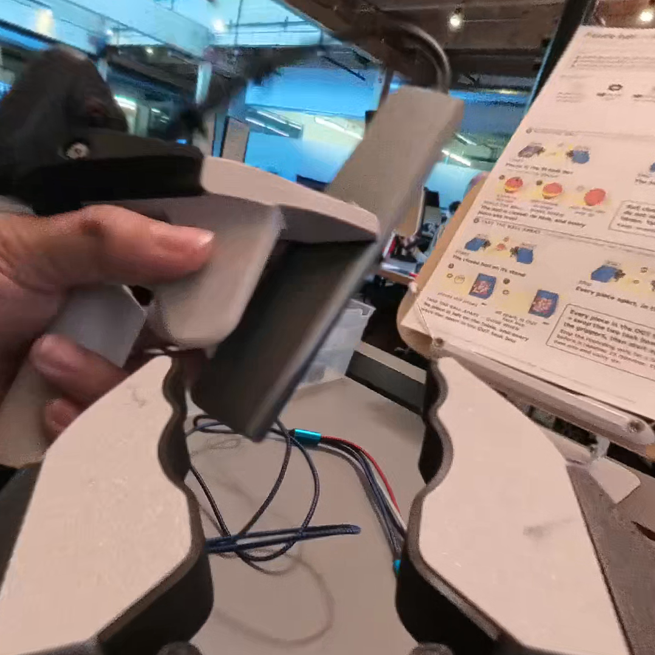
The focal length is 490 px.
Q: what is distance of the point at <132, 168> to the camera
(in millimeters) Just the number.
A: 149
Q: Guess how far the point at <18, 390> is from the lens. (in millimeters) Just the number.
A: 149
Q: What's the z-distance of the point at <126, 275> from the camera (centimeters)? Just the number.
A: 14.2
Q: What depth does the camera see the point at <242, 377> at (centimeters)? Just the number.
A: 15.1
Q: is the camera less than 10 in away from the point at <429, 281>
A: No.
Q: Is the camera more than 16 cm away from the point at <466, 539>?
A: No.
